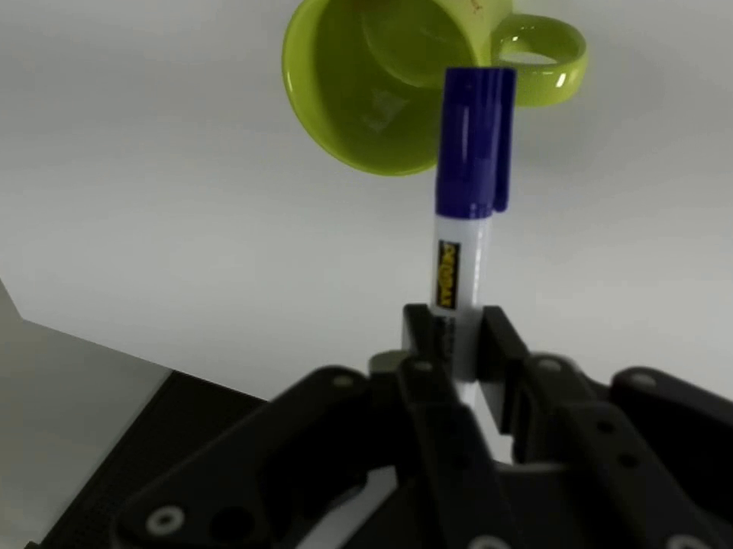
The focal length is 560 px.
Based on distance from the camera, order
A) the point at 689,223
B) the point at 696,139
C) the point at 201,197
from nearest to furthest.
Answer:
the point at 696,139
the point at 689,223
the point at 201,197

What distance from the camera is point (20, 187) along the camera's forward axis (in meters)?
0.51

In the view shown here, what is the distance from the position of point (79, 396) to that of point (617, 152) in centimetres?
90.4

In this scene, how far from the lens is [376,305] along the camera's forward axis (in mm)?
454

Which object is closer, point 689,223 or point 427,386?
point 427,386

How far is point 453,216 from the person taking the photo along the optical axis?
14.9cm

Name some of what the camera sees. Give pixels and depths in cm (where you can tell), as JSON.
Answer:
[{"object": "handle", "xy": [544, 65]}, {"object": "marker", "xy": [460, 235], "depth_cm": 15.0}]

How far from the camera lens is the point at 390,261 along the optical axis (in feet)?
1.37

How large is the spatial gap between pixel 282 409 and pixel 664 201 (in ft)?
0.95

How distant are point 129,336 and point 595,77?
532mm

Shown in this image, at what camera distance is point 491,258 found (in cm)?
38.6

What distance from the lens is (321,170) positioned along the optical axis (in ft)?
1.26

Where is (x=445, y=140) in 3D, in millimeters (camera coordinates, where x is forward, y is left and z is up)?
(147, -21, 35)

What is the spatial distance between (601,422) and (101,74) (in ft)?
1.35

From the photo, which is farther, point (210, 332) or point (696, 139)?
point (210, 332)

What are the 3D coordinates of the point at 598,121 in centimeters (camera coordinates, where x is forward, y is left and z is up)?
(30.5, -12.5, 8.2)

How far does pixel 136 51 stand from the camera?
0.37 metres

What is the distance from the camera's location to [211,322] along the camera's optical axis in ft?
1.80
